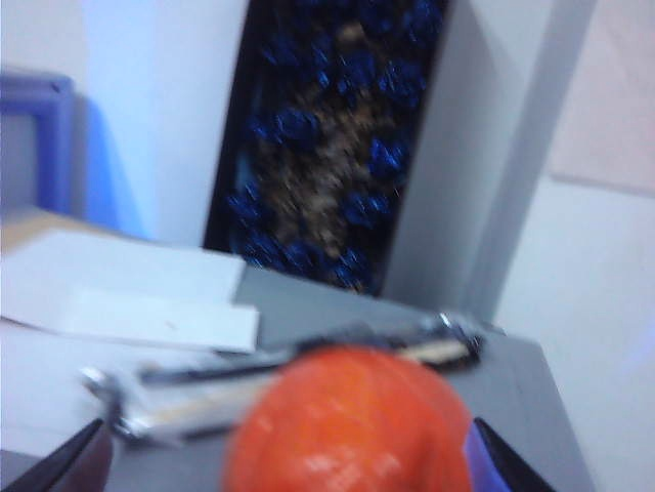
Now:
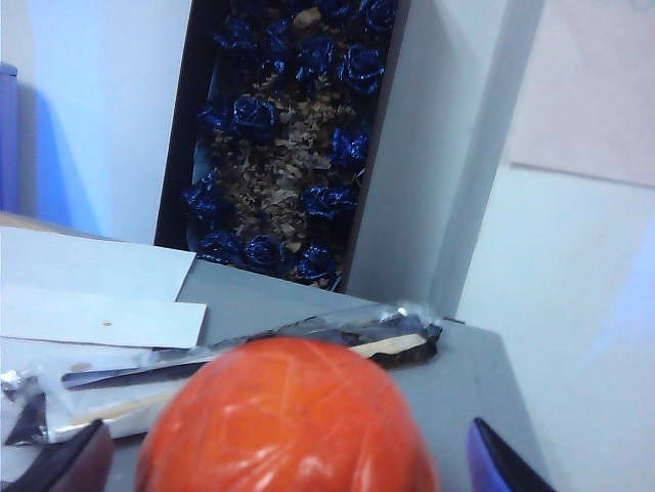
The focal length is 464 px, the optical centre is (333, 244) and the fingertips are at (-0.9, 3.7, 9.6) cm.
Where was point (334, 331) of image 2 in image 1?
[383, 341]
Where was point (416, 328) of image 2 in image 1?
[459, 339]
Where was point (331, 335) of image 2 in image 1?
[380, 345]
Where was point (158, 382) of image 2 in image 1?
[226, 383]
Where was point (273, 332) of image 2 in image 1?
[325, 338]
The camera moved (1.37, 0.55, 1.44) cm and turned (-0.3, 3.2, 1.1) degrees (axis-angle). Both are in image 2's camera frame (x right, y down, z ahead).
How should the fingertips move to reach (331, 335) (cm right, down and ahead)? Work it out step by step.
In image 1: (380, 345)
Lens distortion: small
Corrected for the turn = (380, 345) rotated by (0.3, -3.2, -1.1) degrees = (356, 341)
Disparity in x = 356 - 331 = 25 px
Pixels from centre = 356 - 333 = 23 px
Depth = (focal length * move right - pixels from centre * move ahead) / disparity = (464 * 1.37 - 23 * 1.44) / 25 = (635.68 - 33.12) / 25 = 602.56 / 25 = 24.1 cm
Right of the camera = (x - centre x) * depth / focal length = (331 - 333) * 24.1 / 464 = -0.1 cm
Down from the camera = (y - centre y) * depth / focal length = (335 - 244) * 24.1 / 464 = 4.7 cm
From the fingertips = (right, down, depth) - fingertips = (-0.1, 4.7, 24.1) - (-0.9, 3.7, 9.6) = (0.8, 1.0, 14.5) cm
Between the fingers? no
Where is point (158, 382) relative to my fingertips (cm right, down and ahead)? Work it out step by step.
In image 1: (226, 383)
Lens distortion: small
Corrected for the turn = (226, 383) rotated by (0.3, -3.2, -1.1) degrees = (201, 385)
Disparity in x = 201 - 158 = 43 px
Pixels from centre = 201 - 333 = -132 px
Depth = (focal length * move right - pixels from centre * move ahead) / disparity = (464 * 1.37 - (-132) * 1.44) / 43 = (635.68 - (-190.08)) / 43 = 825.76 / 43 = 19.2 cm
Right of the camera = (x - centre x) * depth / focal length = (158 - 333) * 19.2 / 464 = -7.2 cm
Down from the camera = (y - centre y) * depth / focal length = (382 - 244) * 19.2 / 464 = 5.7 cm
From the fingertips = (right, down, depth) - fingertips = (-7.2, 5.7, 19.2) - (-0.9, 3.7, 9.6) = (-6.3, 2.0, 9.6) cm
Between the fingers? no
